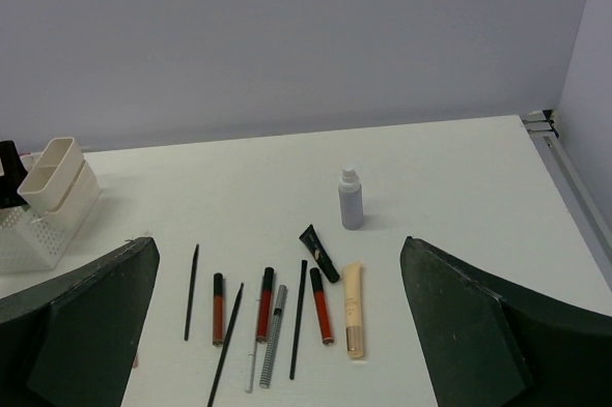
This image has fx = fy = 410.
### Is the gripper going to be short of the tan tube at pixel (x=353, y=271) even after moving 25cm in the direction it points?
no

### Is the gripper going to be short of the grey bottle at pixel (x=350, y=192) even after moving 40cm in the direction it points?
no

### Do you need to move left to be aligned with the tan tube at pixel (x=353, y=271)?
no

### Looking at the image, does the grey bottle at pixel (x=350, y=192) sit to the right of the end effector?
yes

